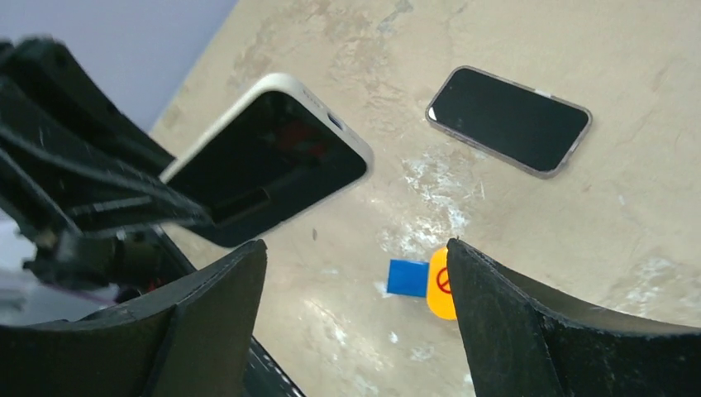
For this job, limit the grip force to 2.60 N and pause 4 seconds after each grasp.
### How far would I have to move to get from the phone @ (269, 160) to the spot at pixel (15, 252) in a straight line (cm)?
37.7 centimeters.

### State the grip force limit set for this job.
The grip force limit is 2.60 N.

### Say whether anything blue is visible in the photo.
Yes, there is something blue in the photo.

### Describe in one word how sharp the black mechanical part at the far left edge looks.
Blurry

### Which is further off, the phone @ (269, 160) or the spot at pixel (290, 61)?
The spot at pixel (290, 61).

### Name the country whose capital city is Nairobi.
Kenya

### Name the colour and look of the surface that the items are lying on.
A beige tabletop with whitish patches

